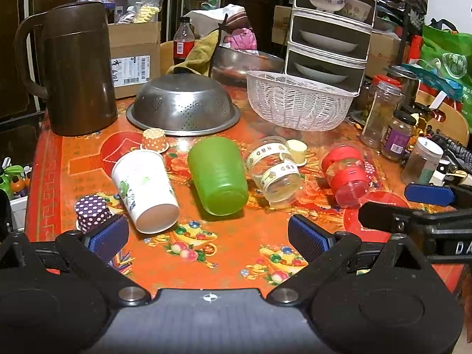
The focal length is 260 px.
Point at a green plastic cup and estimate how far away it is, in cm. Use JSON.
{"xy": [214, 159], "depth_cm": 31.8}
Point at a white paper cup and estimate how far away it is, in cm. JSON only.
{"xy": [139, 175], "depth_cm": 28.3}
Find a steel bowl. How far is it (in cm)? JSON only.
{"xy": [187, 104], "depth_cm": 50.3}
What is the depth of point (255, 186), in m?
0.38
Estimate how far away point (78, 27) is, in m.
0.39
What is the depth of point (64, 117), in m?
0.46
